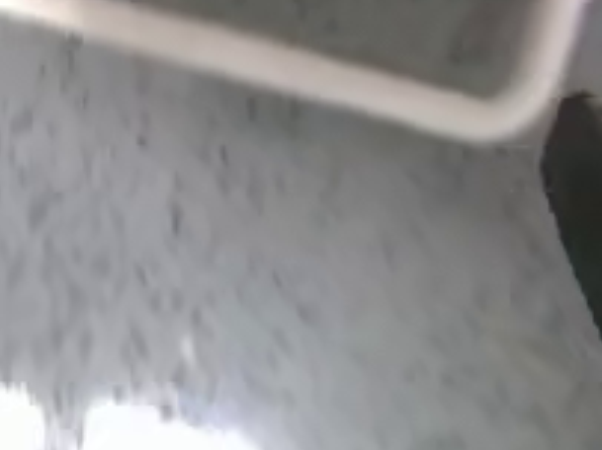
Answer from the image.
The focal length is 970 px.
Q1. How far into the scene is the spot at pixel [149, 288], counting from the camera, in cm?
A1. 26cm.

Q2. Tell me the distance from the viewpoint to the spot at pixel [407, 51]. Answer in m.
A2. 0.26m.

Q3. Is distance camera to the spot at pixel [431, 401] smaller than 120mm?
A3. No.

